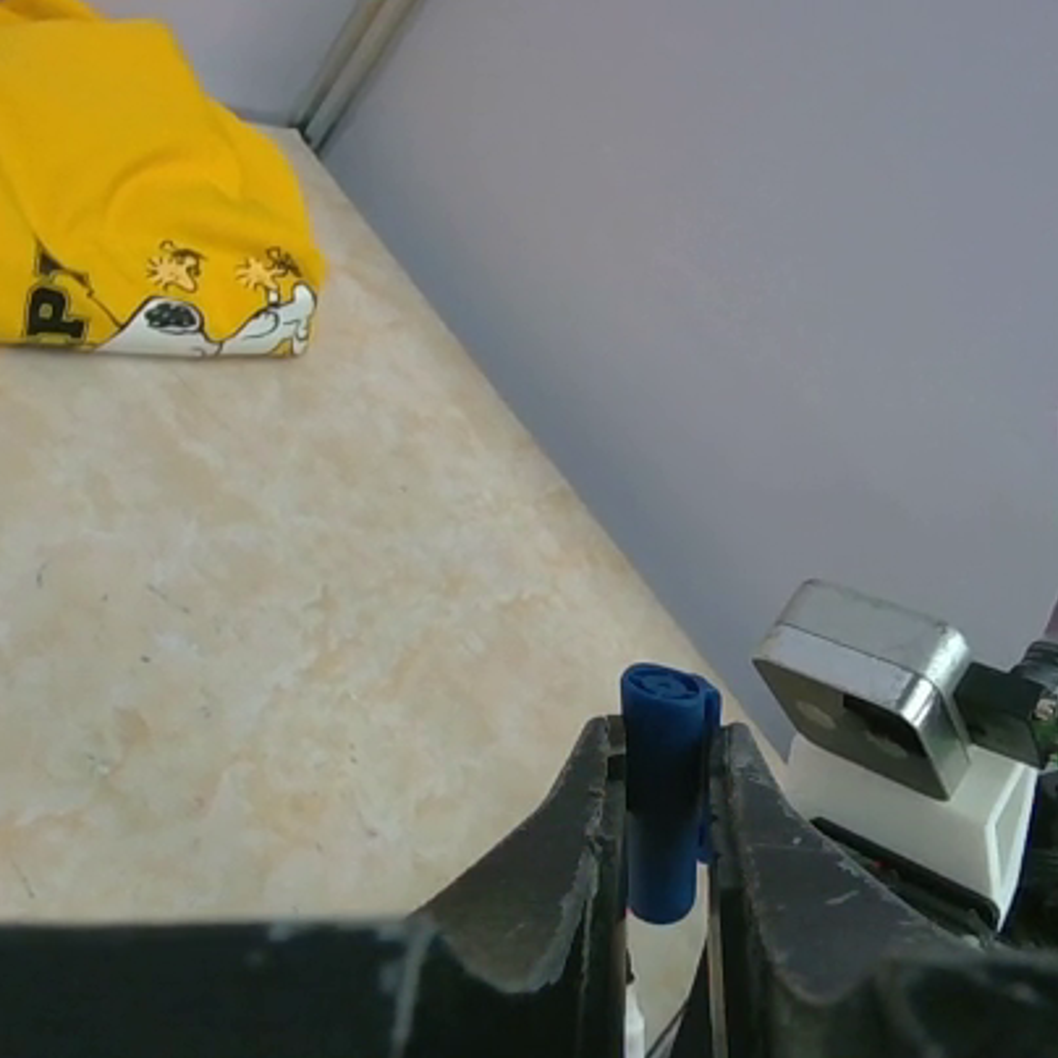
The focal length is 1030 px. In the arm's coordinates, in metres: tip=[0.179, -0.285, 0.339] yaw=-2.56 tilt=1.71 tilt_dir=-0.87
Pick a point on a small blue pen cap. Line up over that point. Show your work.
Small blue pen cap: pixel (661, 786)
Where the gripper would land: (674, 748)
Error right in the image ~ -0.001 m
Error up in the image ~ -0.007 m
Image right, in the arm's axes = (cos(yaw), sin(yaw)) = (cos(-2.56), sin(-2.56)) = (-0.836, -0.549)
Image up, in the arm's axes = (-sin(yaw), cos(yaw)) = (0.549, -0.836)
Move = error right * image right + error up * image up = -0.001 * (-0.836, -0.549) + (-0.007) * (0.549, -0.836) = (-0.003, 0.006) m
New position = tip + move = (0.179, -0.285) + (-0.003, 0.006) = (0.176, -0.279) m
Length of the move = sqrt((-0.003)**2 + 0.006**2) = 0.007 m
Lined up before the move (within 0.02 m)? 0.007 < 0.02, so yes
